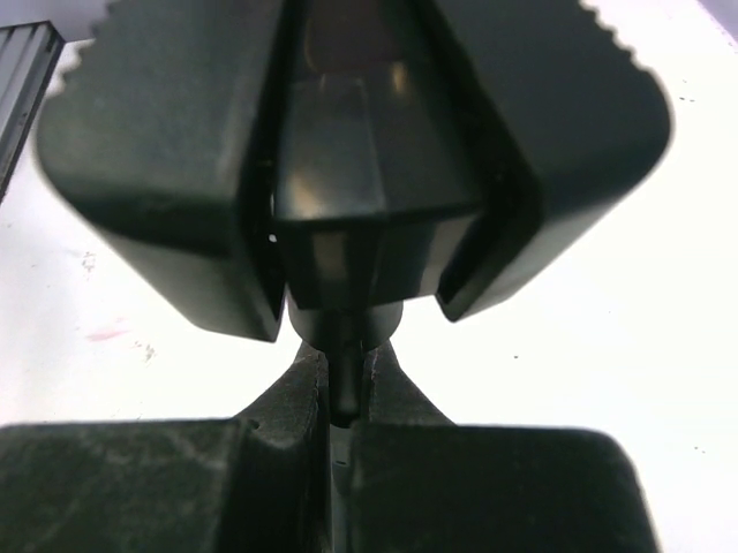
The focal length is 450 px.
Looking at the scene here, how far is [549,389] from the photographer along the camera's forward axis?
290mm

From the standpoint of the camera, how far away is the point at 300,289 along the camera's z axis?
2.58 inches

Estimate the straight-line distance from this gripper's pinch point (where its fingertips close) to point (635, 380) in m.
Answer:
0.228

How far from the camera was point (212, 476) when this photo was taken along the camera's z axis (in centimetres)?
3.2

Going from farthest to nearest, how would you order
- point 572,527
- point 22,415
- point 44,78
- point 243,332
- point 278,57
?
1. point 44,78
2. point 22,415
3. point 243,332
4. point 278,57
5. point 572,527

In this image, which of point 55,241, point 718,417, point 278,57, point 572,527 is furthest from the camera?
point 55,241

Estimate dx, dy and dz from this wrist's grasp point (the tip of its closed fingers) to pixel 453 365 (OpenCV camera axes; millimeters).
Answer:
(61, 39, 155)

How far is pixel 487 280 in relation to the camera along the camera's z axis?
0.064 metres

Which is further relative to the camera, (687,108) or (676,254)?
(687,108)

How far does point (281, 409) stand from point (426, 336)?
0.239m

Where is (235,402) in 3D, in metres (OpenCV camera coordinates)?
(-0.092, 0.084, 0.305)

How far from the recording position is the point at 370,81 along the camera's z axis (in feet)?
0.180

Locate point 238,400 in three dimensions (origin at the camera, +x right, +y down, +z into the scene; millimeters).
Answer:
(-91, 82, 305)

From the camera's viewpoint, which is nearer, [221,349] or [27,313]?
[221,349]

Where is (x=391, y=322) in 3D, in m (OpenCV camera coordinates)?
(0.005, 0.010, 0.106)

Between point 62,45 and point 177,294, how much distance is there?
0.677 metres

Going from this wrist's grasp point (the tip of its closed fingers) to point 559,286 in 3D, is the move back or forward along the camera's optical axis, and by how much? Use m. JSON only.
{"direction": "forward", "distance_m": 0.176}

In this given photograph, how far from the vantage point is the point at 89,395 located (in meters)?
0.317

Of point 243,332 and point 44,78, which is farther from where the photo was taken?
point 44,78

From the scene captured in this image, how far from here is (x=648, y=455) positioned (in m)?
0.266

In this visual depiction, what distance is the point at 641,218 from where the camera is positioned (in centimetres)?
34.6

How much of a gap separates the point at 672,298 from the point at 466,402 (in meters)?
0.164

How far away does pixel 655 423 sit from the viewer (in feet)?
0.901

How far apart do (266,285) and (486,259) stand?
0.098ft

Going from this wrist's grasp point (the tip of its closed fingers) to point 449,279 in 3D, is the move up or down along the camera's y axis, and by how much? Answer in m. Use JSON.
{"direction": "up", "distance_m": 0.020}

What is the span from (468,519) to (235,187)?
34mm

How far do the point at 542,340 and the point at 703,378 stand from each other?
0.100 m
